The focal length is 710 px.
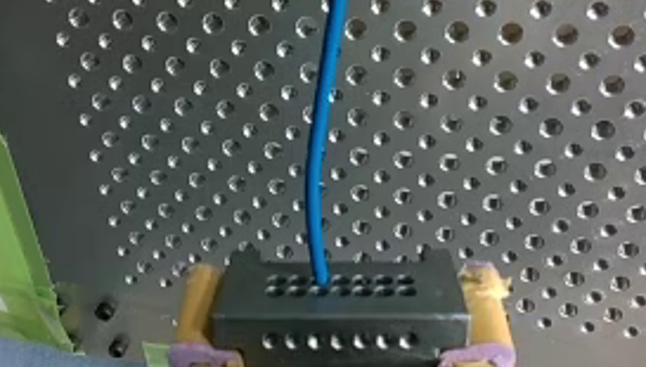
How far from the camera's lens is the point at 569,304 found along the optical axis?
346mm

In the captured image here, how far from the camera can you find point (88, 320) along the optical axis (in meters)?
0.422

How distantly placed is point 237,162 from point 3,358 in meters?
0.261

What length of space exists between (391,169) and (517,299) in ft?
0.309

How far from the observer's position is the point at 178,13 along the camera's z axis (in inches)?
11.71

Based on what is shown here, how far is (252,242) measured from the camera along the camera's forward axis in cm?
36.1

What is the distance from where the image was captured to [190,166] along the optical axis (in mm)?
342

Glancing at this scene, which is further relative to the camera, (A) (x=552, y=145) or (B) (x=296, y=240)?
(B) (x=296, y=240)

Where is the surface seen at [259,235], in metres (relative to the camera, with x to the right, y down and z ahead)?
(-0.032, 0.026, 0.360)

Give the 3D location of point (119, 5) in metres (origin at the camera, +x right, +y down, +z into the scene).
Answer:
(-0.085, -0.074, 0.301)

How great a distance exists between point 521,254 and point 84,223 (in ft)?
0.734

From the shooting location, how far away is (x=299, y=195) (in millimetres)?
339

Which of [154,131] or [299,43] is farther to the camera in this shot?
[154,131]

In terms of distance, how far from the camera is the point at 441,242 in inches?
13.29

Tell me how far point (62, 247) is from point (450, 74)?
23.2cm

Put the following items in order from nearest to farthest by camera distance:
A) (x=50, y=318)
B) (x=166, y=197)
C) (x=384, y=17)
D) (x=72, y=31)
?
(x=384, y=17) < (x=72, y=31) < (x=166, y=197) < (x=50, y=318)

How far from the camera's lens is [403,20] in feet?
0.917

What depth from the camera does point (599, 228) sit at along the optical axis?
315 millimetres

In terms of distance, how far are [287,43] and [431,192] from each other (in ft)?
0.306

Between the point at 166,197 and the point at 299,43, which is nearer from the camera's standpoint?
the point at 299,43

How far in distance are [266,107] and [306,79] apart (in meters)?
0.025

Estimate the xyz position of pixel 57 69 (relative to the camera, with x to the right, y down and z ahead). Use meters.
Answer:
(-0.120, -0.051, 0.326)

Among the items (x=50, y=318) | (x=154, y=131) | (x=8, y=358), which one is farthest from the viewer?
(x=8, y=358)
